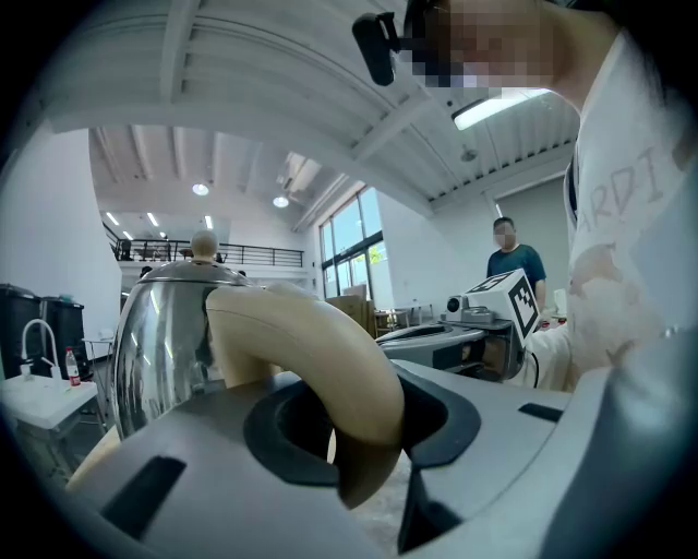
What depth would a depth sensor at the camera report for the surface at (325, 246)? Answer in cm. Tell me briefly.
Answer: From the lens, the surface at (325, 246) is about 648 cm away.
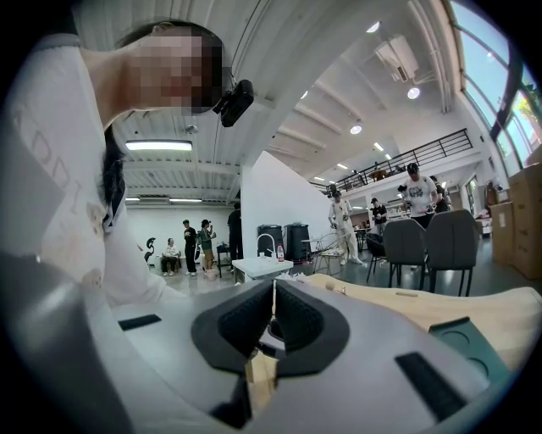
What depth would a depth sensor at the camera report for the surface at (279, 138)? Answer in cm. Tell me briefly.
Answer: From the lens, the surface at (279, 138) is about 554 cm away.
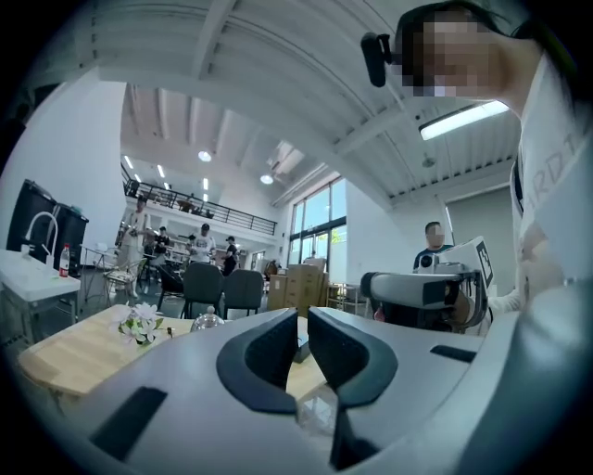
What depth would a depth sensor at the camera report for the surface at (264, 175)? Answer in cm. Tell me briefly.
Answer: From the lens, the surface at (264, 175) is about 575 cm away.
